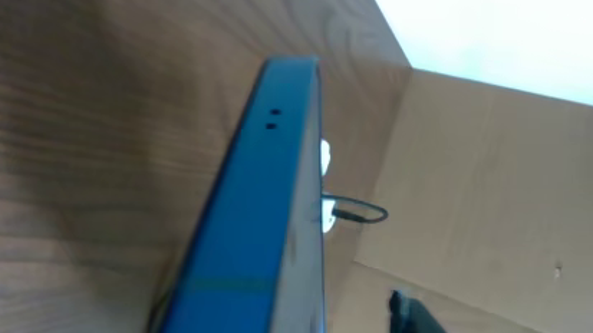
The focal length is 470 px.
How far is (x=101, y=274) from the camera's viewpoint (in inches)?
12.68

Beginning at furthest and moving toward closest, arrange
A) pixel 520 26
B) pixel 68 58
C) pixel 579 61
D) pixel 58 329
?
pixel 579 61 → pixel 520 26 → pixel 58 329 → pixel 68 58

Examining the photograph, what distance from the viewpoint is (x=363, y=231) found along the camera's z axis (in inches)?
36.51

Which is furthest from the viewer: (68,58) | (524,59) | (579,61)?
(524,59)

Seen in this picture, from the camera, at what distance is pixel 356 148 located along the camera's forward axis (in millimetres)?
751

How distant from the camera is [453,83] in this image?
87.1 cm

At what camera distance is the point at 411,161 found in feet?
2.935

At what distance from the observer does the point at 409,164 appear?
0.896 meters

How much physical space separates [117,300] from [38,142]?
0.141 meters

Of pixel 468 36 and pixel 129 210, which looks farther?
pixel 468 36

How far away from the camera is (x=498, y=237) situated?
0.813 m

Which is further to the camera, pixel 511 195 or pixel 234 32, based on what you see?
pixel 511 195

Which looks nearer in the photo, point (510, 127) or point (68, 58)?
point (68, 58)

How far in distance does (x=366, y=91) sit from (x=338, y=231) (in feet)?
0.788

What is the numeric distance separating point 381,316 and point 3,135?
79.2 cm

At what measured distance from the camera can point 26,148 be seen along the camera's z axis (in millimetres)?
247

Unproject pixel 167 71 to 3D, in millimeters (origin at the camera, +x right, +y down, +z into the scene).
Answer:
(-85, -64, 319)

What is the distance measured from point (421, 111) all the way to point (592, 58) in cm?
34.4

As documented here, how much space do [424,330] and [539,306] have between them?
0.836m

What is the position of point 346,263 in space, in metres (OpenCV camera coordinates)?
(0.098, 0.185, 0.889)

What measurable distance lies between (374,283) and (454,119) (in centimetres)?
35.4

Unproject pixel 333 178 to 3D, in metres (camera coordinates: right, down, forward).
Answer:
(0.057, 0.018, 0.692)

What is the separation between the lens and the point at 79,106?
26.8 cm
